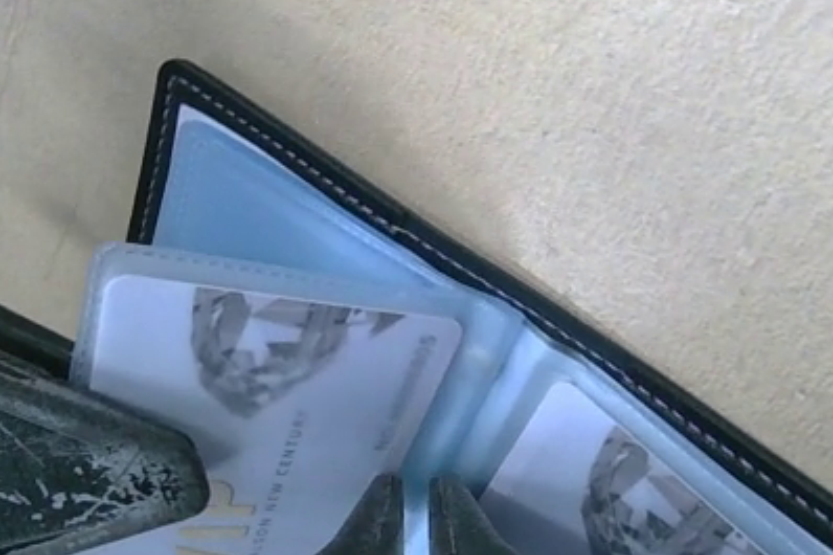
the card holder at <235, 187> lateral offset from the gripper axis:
left: 33 mm
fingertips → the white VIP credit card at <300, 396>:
30 mm
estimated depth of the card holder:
149 mm
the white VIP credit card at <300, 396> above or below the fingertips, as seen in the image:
above
